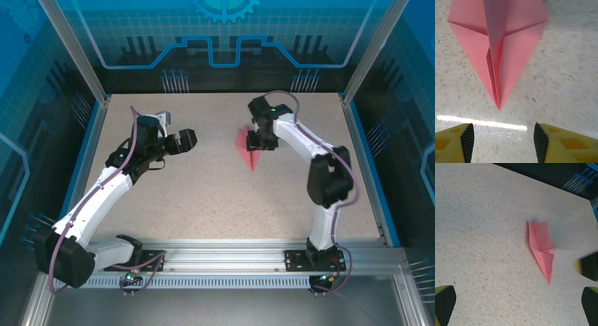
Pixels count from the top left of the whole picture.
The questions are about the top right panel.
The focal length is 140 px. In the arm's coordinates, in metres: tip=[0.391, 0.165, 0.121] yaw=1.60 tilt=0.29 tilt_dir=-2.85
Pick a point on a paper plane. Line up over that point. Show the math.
Paper plane: pixel (497, 44)
Going straight down, the gripper lands at: (509, 89)
Error right in the image ≈ -0.013 m
Error up in the image ≈ 0.060 m
Image right, in the arm's axes = (cos(yaw), sin(yaw)) = (cos(1.60), sin(1.60)) = (-0.029, 1.000)
Image up, in the arm's axes = (-sin(yaw), cos(yaw)) = (-1.000, -0.029)
Move = error right × image right + error up × image up = -0.013 × (-0.029, 1.000) + 0.060 × (-1.000, -0.029) = (-0.060, -0.015) m
Goal = tip + move = (0.391, 0.165) + (-0.060, -0.015) = (0.331, 0.150) m
Length of the move = √((-0.060)² + (-0.015)²) = 0.062 m
Lined up to begin with (within 0.02 m)? 0.062 ≥ 0.02, so no
